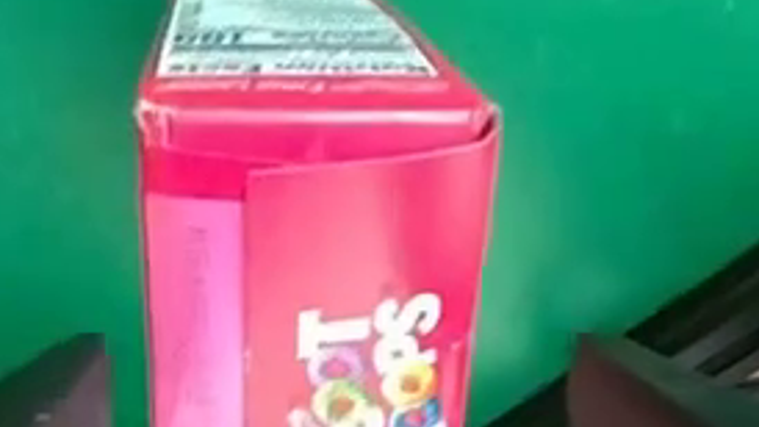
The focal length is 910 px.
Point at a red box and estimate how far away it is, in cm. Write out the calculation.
Pixel: (317, 123)
Edges: (148, 284), (477, 284)
Size in pixels = 477 − 148 = 329 px
Physical size ≈ 4.0 cm
Distance from the camera = focal length × physical size ÷ size in pixels = 910 × 4.0 ÷ 329 = 11.1 cm
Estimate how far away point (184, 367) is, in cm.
11.2
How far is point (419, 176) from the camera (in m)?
0.104
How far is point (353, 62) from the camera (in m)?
0.117
